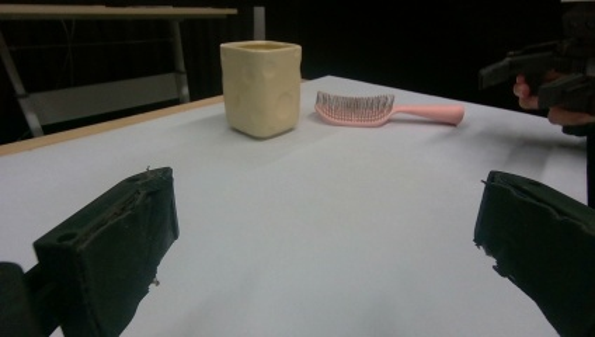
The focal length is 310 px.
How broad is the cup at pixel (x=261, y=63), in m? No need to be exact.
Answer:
around 0.10 m
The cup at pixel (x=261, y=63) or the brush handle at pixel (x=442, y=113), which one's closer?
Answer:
the cup
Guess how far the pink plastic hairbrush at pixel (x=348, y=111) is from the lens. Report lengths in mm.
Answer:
around 462 mm
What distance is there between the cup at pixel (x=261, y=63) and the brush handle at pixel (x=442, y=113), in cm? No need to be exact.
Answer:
around 29 cm
